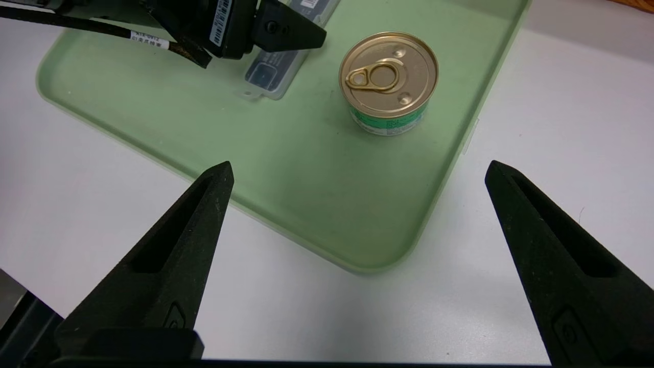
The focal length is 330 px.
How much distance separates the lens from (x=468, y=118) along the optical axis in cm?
24.4

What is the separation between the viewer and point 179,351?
5.4cm

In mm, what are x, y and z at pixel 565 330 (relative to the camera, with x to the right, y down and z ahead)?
(52, 32, 72)

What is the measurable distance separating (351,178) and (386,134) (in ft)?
0.14

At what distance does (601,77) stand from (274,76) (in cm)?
24.1

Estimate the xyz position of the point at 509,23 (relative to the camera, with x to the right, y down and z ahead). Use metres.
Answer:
(0.140, -0.127, 0.257)

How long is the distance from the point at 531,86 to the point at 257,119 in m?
0.21

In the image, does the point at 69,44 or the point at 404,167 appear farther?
the point at 69,44

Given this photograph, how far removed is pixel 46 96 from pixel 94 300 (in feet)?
1.14

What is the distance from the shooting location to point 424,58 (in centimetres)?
22.1

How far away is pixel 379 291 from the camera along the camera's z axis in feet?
0.74

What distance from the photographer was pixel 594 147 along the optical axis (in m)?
0.23

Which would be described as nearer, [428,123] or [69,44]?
[428,123]

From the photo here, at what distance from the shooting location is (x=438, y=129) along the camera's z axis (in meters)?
0.24

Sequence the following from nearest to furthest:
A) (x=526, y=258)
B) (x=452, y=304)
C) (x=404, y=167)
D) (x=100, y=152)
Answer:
1. (x=526, y=258)
2. (x=452, y=304)
3. (x=404, y=167)
4. (x=100, y=152)

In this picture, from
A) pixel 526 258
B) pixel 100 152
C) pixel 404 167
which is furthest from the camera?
pixel 100 152

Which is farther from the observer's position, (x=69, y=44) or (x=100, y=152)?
(x=69, y=44)

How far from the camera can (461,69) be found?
254 millimetres

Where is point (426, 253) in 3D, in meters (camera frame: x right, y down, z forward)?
(0.066, 0.046, 0.227)

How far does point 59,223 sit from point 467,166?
0.34m

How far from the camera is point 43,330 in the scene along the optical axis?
15.48 inches

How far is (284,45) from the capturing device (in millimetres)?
218
